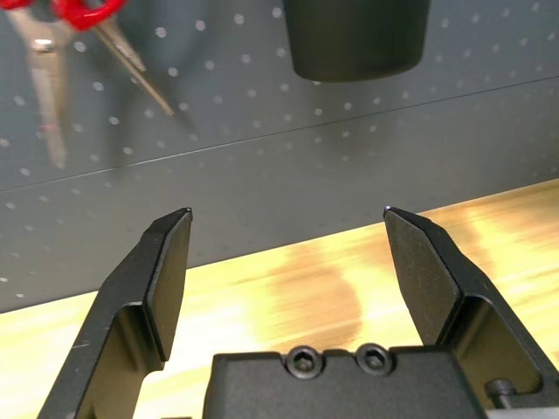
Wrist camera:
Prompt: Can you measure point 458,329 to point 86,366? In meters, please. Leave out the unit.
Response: 0.086

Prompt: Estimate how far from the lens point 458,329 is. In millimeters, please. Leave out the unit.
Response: 87

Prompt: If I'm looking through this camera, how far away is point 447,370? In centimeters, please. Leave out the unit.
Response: 6.5

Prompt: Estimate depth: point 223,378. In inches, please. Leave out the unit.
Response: 2.4

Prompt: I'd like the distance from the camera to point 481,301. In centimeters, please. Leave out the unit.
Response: 7.9

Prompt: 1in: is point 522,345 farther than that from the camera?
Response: Yes

